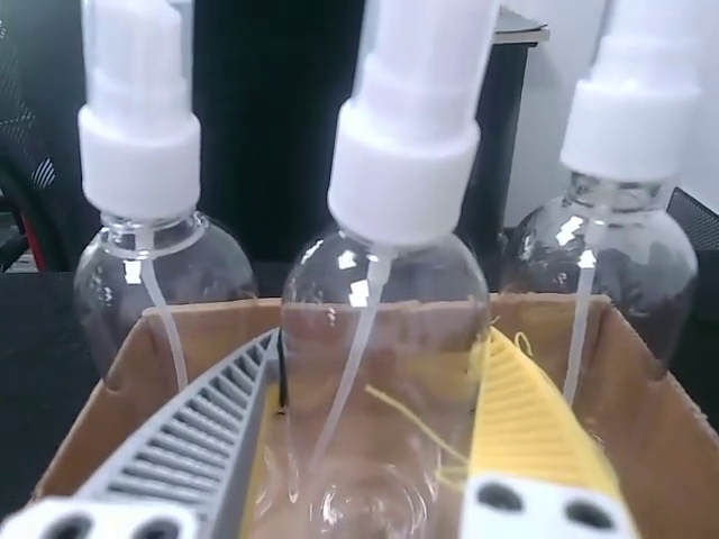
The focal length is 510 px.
Which is further into the scene, the surface at column 33, row 480 or the surface at column 542, row 166? Answer: the surface at column 542, row 166
From the camera's viewpoint, is the surface at column 626, row 89 closer in than the surface at column 544, row 162? (yes/no) Answer: yes
How far away does the surface at column 533, row 110 sit from the point where this was shot? Answer: 1546 mm
